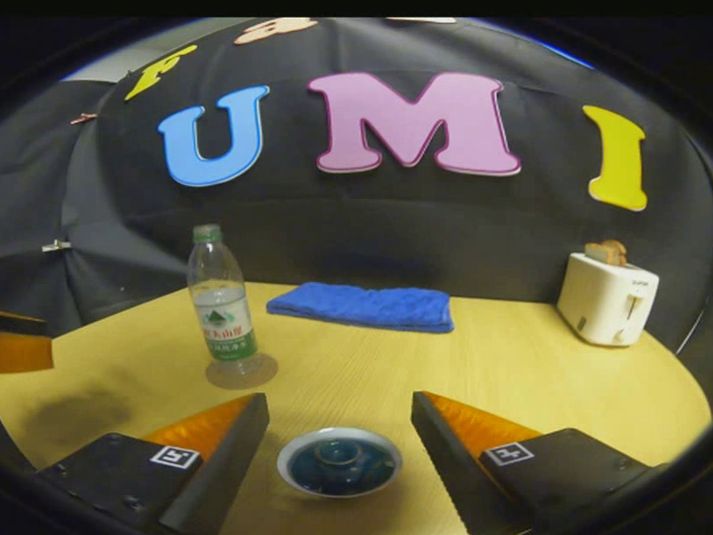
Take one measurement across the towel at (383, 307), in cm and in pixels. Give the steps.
True size ≈ 34.5 cm
Endpoints: (272, 300), (449, 312)
Apparent size = √((449 - 272)² + (312 - 300)²) = 177 px
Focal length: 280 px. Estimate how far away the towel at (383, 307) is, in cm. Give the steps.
Distance from the camera = focal length · true size / apparent size = 280 · 34.5 / 177 = 54.6 cm
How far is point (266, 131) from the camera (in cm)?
49.6
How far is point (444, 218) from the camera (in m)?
0.504
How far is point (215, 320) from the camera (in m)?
0.298
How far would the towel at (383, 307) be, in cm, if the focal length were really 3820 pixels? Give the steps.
Distance from the camera = focal length · true size / apparent size = 3820 · 34.5 / 177 = 744.6 cm
